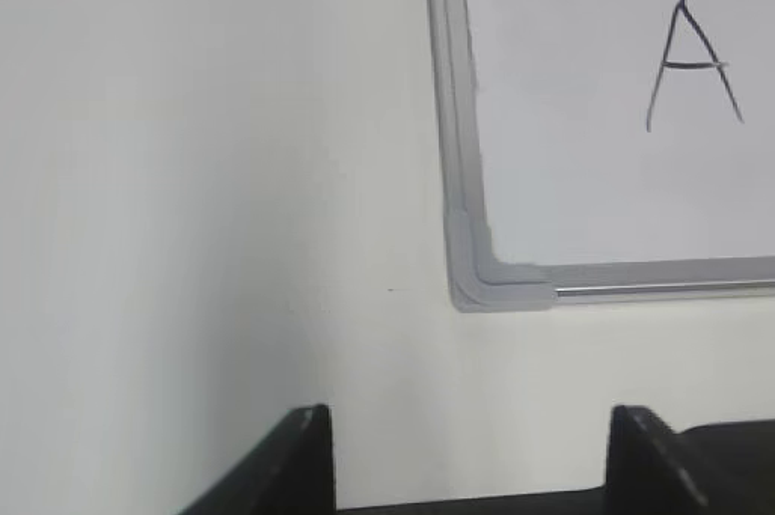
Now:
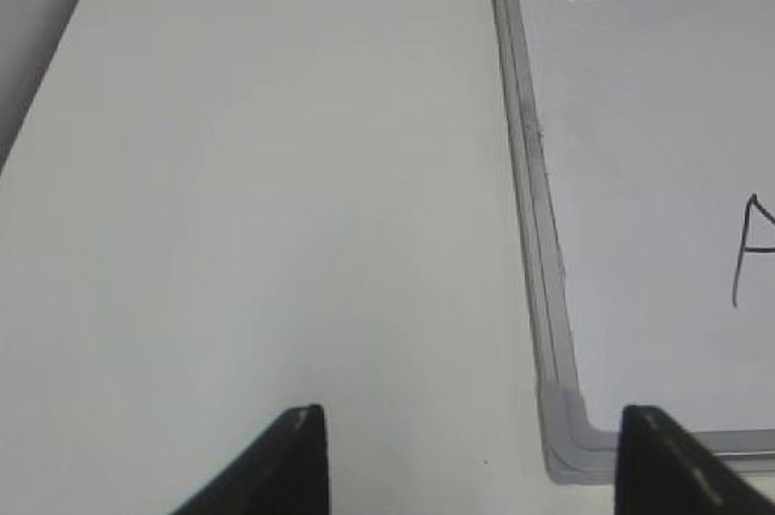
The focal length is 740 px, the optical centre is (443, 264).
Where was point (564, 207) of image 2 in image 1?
[481, 6]
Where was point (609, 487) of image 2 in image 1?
[509, 315]
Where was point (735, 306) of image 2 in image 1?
[647, 129]
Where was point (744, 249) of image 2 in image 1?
[664, 64]
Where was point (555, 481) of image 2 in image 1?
[458, 309]
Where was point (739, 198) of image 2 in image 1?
[667, 1]
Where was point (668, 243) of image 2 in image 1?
[588, 55]
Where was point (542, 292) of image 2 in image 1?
[452, 111]
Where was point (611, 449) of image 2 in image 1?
[513, 281]
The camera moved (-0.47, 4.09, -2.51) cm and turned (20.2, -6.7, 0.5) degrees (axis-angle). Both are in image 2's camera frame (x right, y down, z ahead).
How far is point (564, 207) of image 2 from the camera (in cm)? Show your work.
Match in image 1: (481, 6)
Lens distortion: small
Without the rotation = (481, 6) rotated by (-20.2, 6.7, -0.5) degrees = (564, 275)
Shift in y = 275 - 207 = 68 px
Pixels from centre = 275 - 264 = 11 px
Depth = (focal length * move down - pixels from centre * move ahead) / shift = (740 * 4.09 - 11 * (-2.51)) / 68 = (3026.6 - (-27.61)) / 68 = 3054.21 / 68 = 44.9 cm
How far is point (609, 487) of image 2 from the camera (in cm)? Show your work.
Match in image 1: (509, 315)
Lens distortion: small
Without the rotation = (509, 315) rotated by (-20.2, 6.7, -0.5) degrees = (611, 599)
Shift in y = 599 - 487 = 112 px
Pixels from centre = 599 - 264 = 335 px
Depth = (focal length * move down - pixels from centre * move ahead) / shift = (740 * 4.09 - 335 * (-2.51)) / 112 = (3026.6 - (-840.85)) / 112 = 3867.45 / 112 = 34.5 cm
